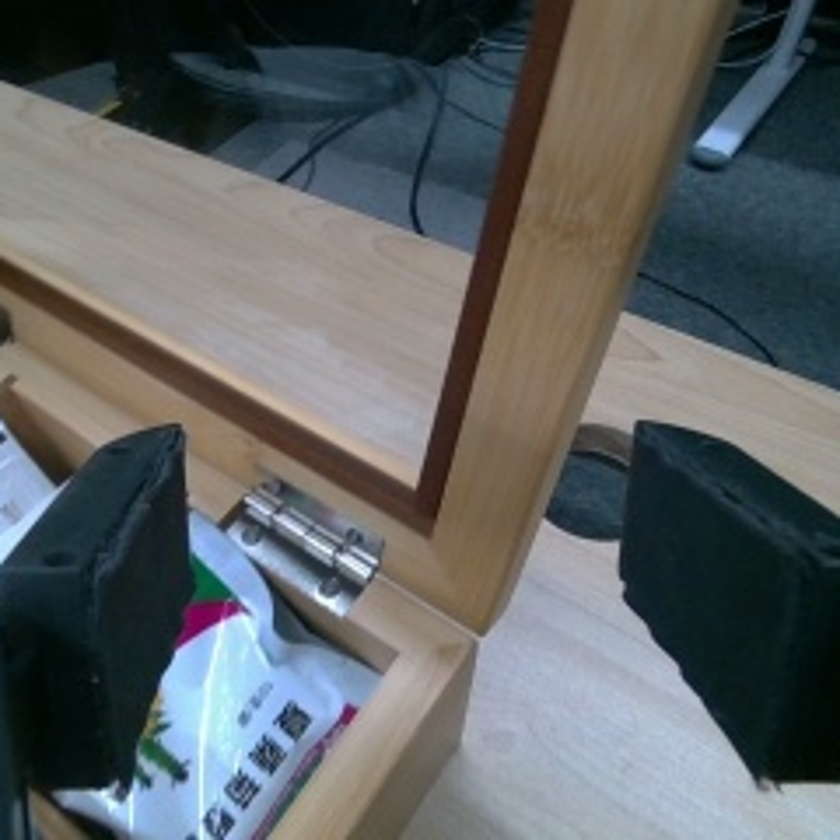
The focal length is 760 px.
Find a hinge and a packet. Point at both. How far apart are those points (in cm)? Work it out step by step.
Hinge: at (302, 544), depth ≈ 18.0 cm
Packet: at (264, 694), depth ≈ 17.2 cm
Gap across the image ≈ 3.4 cm
Depth gap = 18.0 - 17.2 = 0.8 cm
Straight-line distance = sqrt(gap across the image^2 + depth gap^2) = sqrt(3.4^2 + 0.8^2) = 3.5 cm
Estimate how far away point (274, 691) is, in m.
0.172
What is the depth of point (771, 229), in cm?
130.8
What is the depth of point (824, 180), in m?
1.379
